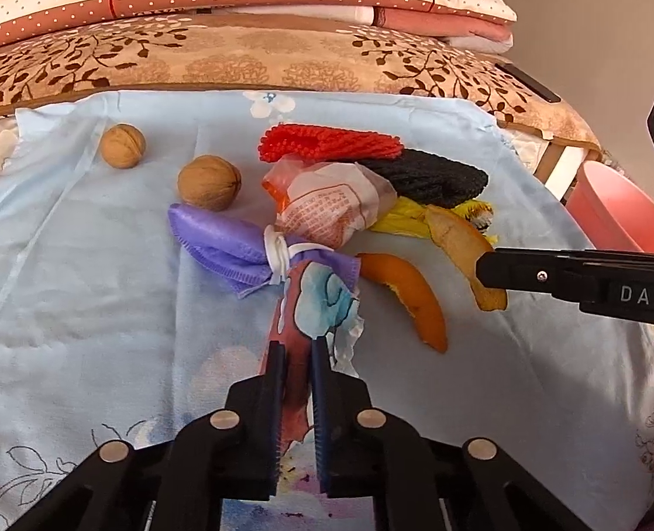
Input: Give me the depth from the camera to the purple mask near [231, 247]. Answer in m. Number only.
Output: 0.170
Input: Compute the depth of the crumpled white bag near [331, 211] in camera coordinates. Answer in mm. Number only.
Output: 186
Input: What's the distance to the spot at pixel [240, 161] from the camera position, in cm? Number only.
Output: 25.6
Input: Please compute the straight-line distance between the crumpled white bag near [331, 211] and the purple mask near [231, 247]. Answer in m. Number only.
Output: 0.054
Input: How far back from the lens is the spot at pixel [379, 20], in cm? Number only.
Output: 59.8
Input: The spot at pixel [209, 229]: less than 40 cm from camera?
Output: Yes
